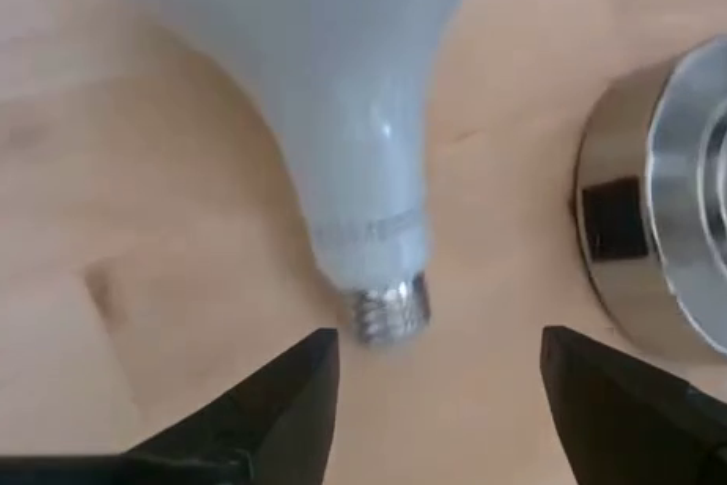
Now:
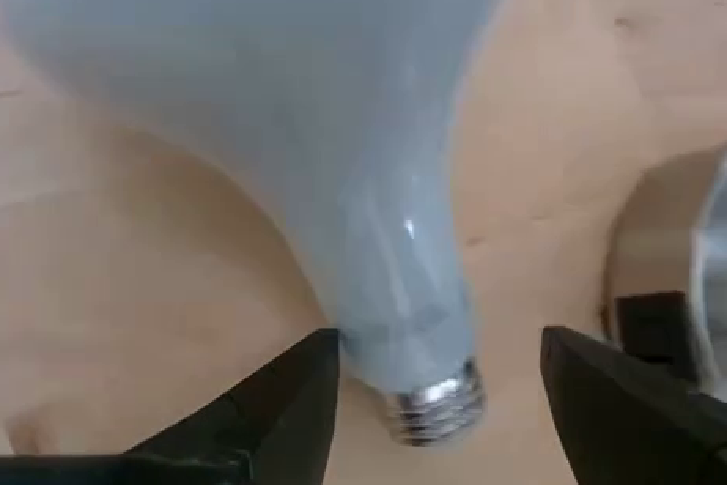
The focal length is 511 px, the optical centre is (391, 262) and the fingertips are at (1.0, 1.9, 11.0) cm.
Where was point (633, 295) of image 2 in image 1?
[596, 190]
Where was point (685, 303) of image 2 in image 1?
[639, 200]
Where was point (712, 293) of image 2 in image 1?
[660, 194]
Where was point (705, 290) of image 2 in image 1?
[654, 191]
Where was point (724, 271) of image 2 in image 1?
[670, 172]
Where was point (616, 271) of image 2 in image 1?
[582, 168]
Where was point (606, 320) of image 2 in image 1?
[574, 210]
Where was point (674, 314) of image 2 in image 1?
[631, 208]
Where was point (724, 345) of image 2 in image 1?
[673, 239]
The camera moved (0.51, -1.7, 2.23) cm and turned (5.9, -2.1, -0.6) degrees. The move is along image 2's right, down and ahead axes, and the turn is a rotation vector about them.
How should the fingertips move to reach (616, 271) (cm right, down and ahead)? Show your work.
Same point in image 1: (582, 168)
Lens distortion: small
With the camera's turn undone = (582, 168) rotated by (-5.9, 2.1, 0.6) degrees = (602, 223)
Disparity in y = 223 - 271 = -48 px
Pixels from centre = 223 - 262 = -39 px
Depth = (focal length · move down - pixels from centre · move ahead) / disparity = (511 · (-1.7) - (-39) · 2.23) / (-48) = (-868.7 - (-86.97)) / (-48) = -781.73 / (-48) = 16.3 cm
Right of the camera = (x - centre x) · depth / focal length = (616 - 391) · 16.3 / 511 = 7.2 cm
Down from the camera = (y - centre y) · depth / focal length = (271 - 262) · 16.3 / 511 = 0.3 cm
Offset = (right, down, depth) - fingertips = (7.2, 0.3, 16.3) - (1.0, 1.9, 11.0) = (6.2, -1.6, 5.3) cm
Between the fingers? no
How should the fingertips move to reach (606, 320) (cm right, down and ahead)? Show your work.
Same point in image 1: (574, 210)
Lens distortion: small
With the camera's turn undone = (574, 210) rotated by (-5.9, 2.1, 0.6) degrees = (595, 264)
Disparity in y = 264 - 320 = -56 px
Pixels from centre = 264 - 262 = 2 px
Depth = (focal length · move down - pixels from centre · move ahead) / disparity = (511 · (-1.7) - 2 · 2.23) / (-56) = (-868.7 - 4.46) / (-56) = -873.16 / (-56) = 15.6 cm
Right of the camera = (x - centre x) · depth / focal length = (606 - 391) · 15.6 / 511 = 6.6 cm
Down from the camera = (y - centre y) · depth / focal length = (320 - 262) · 15.6 / 511 = 1.8 cm
Offset = (right, down, depth) - fingertips = (6.6, 1.8, 15.6) - (1.0, 1.9, 11.0) = (5.6, -0.1, 4.6) cm
Between the fingers? no
